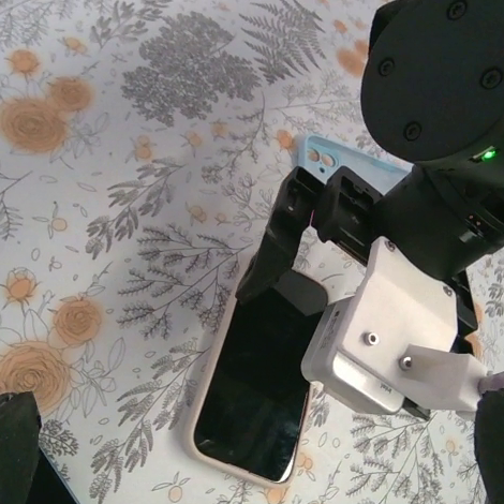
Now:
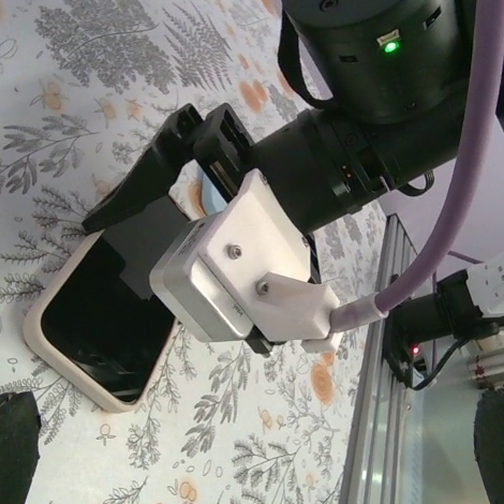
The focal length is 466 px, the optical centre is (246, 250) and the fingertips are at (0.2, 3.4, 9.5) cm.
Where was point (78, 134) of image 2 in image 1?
[169, 172]
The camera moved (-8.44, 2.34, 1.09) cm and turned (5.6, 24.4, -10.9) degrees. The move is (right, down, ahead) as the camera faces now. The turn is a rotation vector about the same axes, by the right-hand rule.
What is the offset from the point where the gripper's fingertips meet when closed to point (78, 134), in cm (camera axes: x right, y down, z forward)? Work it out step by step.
Same point in image 1: (169, 172)
Lens distortion: small
With the camera's turn undone = (169, 172) rotated by (-5.6, -24.4, 10.9) degrees = (-45, 173)
Disparity in x = -45 - 78 = -123 px
Pixels from centre = -45 - 246 = -291 px
Depth = (focal length × move right - pixels from centre × move ahead) / disparity = (466 × (-8.44) - (-291) × 1.09) / (-123) = (-3933.04 - (-317.19)) / (-123) = -3615.85 / (-123) = 29.4 cm
Right of the camera = (x - centre x) × depth / focal length = (78 - 246) × 29.4 / 466 = -10.6 cm
Down from the camera = (y - centre y) × depth / focal length = (134 - 250) × 29.4 / 466 = -7.3 cm
From the fingertips = (right, down, depth) - fingertips = (-10.6, -7.3, 29.4) - (0.2, 3.4, 9.5) = (-10.8, -10.7, 19.9) cm
Is that point where the fingertips would close? no
